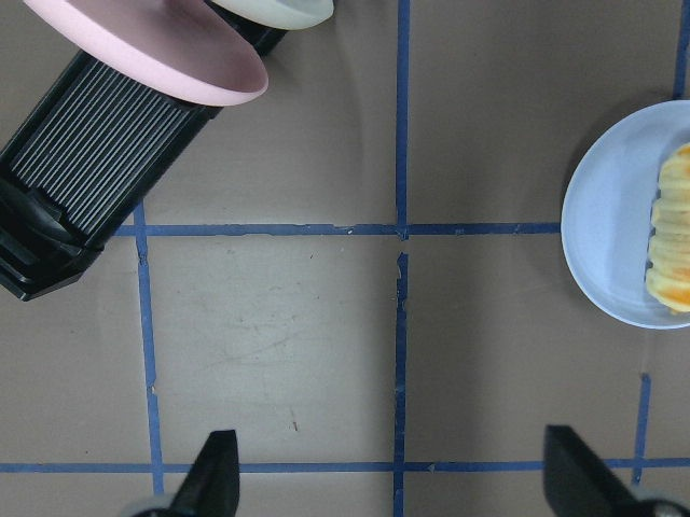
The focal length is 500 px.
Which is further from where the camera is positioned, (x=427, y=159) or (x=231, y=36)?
(x=427, y=159)

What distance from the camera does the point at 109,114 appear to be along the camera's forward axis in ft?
1.340

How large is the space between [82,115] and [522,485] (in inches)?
21.04

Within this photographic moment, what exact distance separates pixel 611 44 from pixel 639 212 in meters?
0.151

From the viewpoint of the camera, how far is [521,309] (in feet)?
1.550

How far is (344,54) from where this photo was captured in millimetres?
431

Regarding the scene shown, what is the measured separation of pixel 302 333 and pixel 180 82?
0.265m

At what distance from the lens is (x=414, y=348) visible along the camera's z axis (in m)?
0.477

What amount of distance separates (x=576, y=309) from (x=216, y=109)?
37.5cm

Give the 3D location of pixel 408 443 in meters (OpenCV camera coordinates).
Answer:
(0.058, 0.184, 0.494)

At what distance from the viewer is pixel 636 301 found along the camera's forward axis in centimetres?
46.9

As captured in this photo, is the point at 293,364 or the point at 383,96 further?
the point at 293,364

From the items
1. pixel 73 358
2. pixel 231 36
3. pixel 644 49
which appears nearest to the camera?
pixel 231 36

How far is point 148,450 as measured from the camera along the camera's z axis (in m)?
0.492

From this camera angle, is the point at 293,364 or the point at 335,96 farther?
the point at 293,364

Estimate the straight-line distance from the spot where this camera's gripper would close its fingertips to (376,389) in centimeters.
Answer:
33.1

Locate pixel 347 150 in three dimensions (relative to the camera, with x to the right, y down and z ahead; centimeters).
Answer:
(-0.2, -9.6, 44.5)

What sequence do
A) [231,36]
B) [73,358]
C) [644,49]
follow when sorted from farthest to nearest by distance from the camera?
[73,358] > [644,49] > [231,36]

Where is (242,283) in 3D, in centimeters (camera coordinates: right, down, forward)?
(-10.0, 2.4, 46.5)

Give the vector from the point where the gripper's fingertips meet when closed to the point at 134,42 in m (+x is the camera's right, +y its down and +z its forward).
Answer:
(-0.124, -0.171, 0.098)

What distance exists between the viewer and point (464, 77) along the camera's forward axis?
1.428ft

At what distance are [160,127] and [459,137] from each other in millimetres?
256

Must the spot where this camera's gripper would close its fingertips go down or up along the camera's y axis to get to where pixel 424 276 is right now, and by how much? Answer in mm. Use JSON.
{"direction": "up", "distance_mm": 41}

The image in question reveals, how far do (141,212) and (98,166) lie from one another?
0.181 feet

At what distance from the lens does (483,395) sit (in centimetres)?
48.7

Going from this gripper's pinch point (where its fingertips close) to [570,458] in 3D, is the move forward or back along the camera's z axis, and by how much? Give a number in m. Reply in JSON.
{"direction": "back", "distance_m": 0.032}

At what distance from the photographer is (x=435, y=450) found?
496 mm
